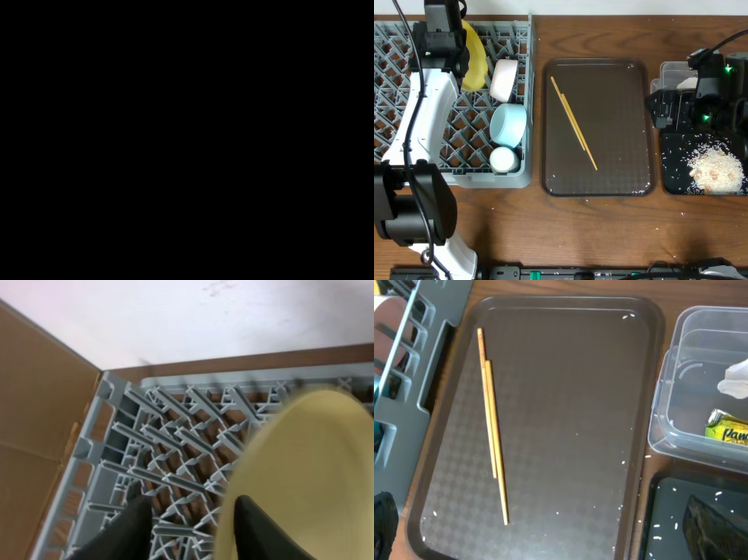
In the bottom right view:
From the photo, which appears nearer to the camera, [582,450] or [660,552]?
[660,552]

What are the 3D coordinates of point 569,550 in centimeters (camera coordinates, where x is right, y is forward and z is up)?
(0.9, 35.4, -15.7)

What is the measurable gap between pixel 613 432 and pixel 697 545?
0.291 m

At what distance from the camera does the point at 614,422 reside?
0.379 metres

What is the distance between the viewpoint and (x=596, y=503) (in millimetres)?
360

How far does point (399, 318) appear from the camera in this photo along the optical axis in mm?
401

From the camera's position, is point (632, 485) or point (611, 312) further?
point (611, 312)

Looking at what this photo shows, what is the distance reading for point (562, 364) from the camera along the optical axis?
414mm

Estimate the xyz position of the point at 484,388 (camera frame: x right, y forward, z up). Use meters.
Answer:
(-0.116, 0.433, 0.048)

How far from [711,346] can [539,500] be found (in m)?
0.274

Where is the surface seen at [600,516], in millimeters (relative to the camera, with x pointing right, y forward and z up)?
(46, 355, -116)

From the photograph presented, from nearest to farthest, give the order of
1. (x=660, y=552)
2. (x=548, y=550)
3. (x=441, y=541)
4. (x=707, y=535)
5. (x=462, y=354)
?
1. (x=707, y=535)
2. (x=660, y=552)
3. (x=548, y=550)
4. (x=441, y=541)
5. (x=462, y=354)

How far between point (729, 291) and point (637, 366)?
0.500 feet

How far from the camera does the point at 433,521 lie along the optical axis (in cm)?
40.2

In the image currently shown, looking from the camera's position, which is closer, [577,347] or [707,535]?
[707,535]

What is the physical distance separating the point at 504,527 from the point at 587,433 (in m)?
0.163

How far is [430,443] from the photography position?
430mm

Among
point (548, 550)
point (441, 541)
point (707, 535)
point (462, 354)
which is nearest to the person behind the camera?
point (707, 535)

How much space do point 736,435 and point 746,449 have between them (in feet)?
0.190

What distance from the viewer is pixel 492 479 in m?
0.398

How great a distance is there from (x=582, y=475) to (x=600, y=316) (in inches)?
8.83

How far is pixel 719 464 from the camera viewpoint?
34.0 centimetres

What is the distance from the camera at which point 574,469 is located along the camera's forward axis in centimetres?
37.6
